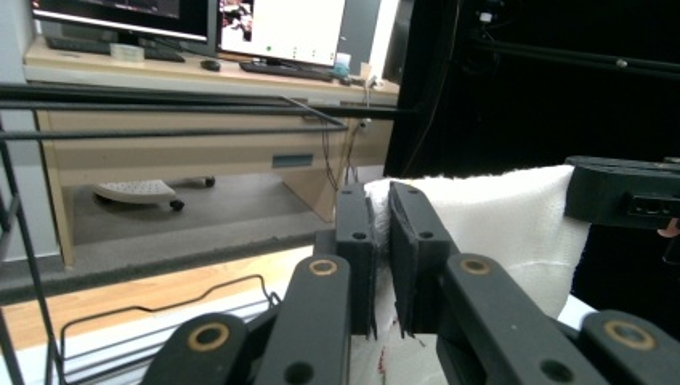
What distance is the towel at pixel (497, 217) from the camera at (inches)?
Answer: About 5.4 in from the camera.
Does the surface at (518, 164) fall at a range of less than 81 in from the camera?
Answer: Yep.
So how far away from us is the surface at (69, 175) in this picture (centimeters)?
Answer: Its depth is about 117.8 cm.
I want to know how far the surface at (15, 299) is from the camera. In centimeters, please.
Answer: Roughly 112.3 cm.
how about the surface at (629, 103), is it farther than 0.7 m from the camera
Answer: Yep.
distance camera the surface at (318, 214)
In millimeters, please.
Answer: Roughly 1999 mm from the viewpoint.
